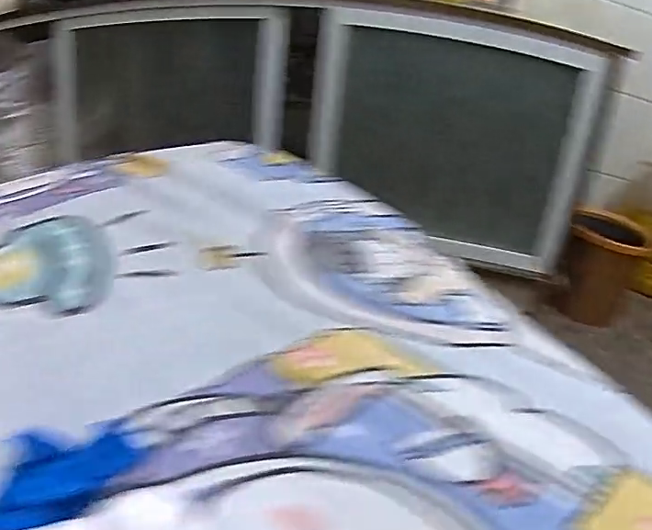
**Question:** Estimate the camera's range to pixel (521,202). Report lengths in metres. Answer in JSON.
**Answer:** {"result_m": 1.31}

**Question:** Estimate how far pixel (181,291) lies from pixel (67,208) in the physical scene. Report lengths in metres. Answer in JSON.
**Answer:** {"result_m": 0.20}

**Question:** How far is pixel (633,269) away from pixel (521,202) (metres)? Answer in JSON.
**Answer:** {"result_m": 0.37}

